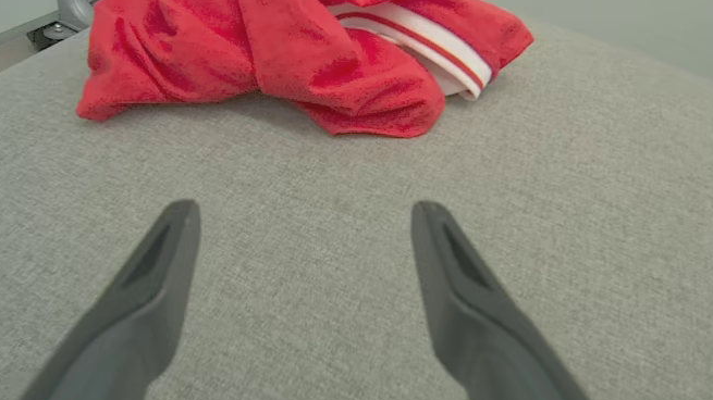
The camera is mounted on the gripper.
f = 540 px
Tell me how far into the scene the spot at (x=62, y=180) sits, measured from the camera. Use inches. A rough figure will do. About 8 in.
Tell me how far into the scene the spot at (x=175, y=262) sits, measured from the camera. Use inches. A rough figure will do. About 3 in.
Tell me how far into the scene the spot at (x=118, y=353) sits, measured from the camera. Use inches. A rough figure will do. About 3 in.
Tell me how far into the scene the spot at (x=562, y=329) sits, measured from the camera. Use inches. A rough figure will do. About 8 in.
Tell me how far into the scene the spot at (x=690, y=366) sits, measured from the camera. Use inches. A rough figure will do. About 8 in.
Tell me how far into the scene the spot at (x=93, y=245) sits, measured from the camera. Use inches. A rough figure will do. About 8 in.
